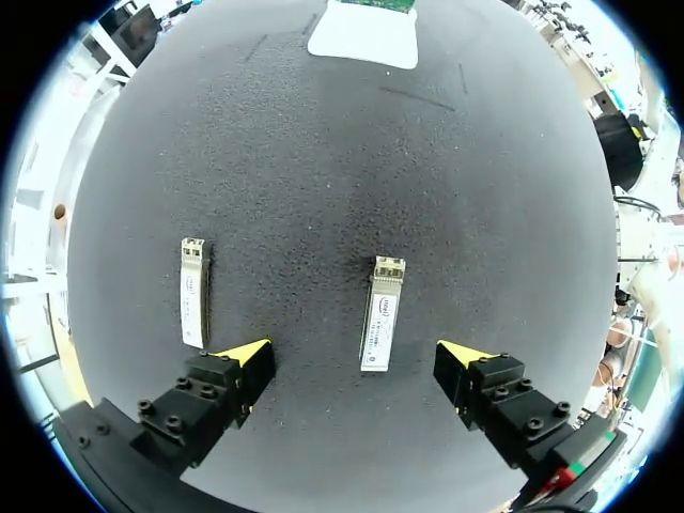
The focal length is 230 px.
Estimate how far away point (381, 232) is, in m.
0.111
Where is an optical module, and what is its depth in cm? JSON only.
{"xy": [382, 312], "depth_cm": 10.3}
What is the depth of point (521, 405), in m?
0.043
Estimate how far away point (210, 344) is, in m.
0.099
